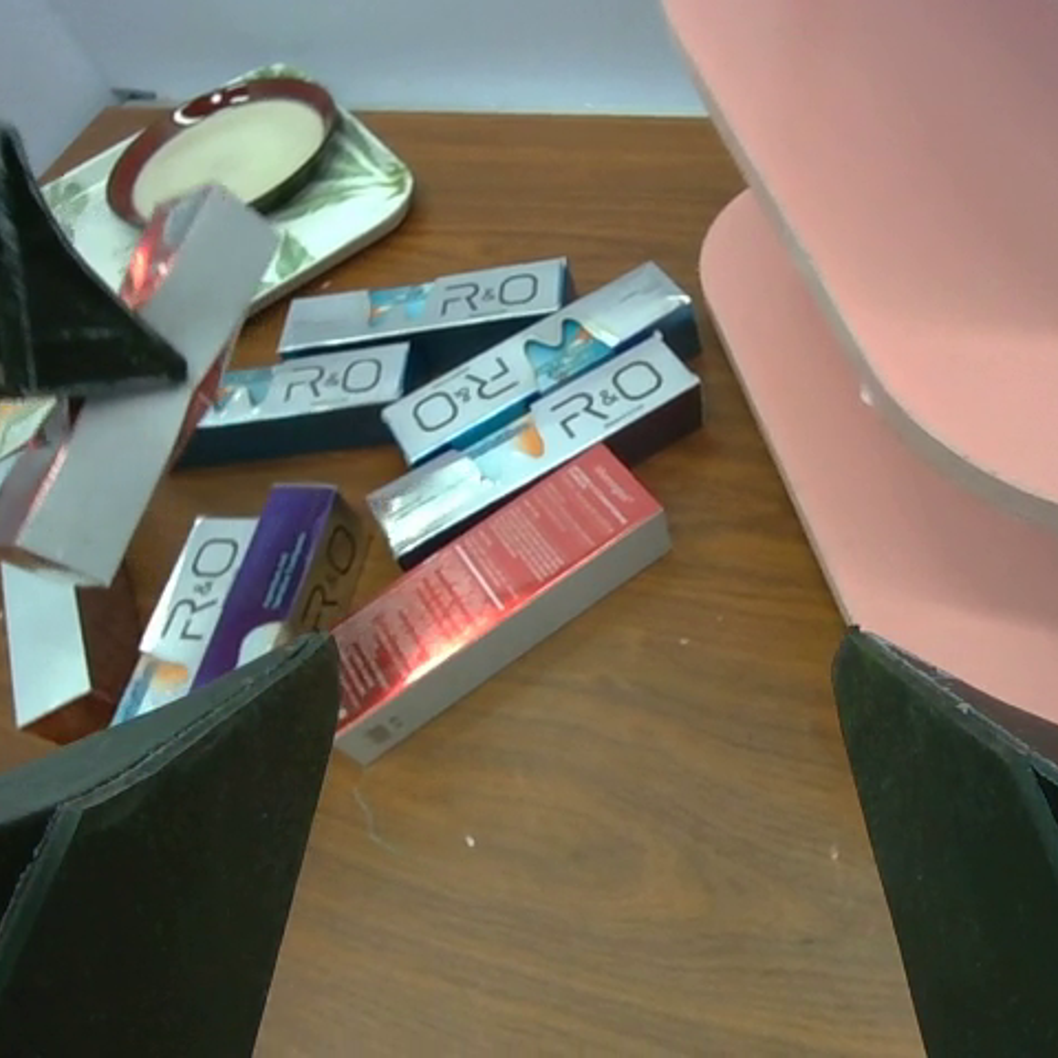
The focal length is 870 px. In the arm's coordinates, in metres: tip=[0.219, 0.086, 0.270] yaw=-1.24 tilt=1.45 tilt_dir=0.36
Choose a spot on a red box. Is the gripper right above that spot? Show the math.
Red box: at (583, 530)
Going straight down, the gripper lands at: (726, 910)
Gap right in the image ≈ -0.053 m
Gap up in the image ≈ 0.172 m
Image right, in the arm's axes = (cos(yaw), sin(yaw)) = (cos(-1.24), sin(-1.24)) = (0.325, -0.946)
Image up, in the arm's axes = (-sin(yaw), cos(yaw)) = (0.946, 0.325)
Move = gap right * image right + gap up * image up = -0.053 * (0.325, -0.946) + 0.172 * (0.946, 0.325) = (0.145, 0.106) m
Goal = tip + move = (0.219, 0.086) + (0.145, 0.106) = (0.364, 0.192) m
Length of the move = sqrt(0.145^2 + 0.106^2) = 0.180 m
Lined up (within 0.02 m)? 0.180 >= 0.02, so no
